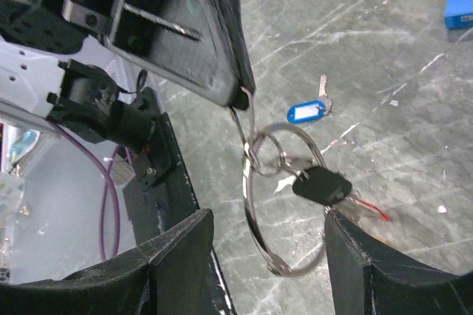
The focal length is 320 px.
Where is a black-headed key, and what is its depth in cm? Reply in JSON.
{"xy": [320, 185], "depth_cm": 16.9}
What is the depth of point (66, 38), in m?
0.254
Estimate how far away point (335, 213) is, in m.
0.133
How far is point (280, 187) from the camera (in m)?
0.351
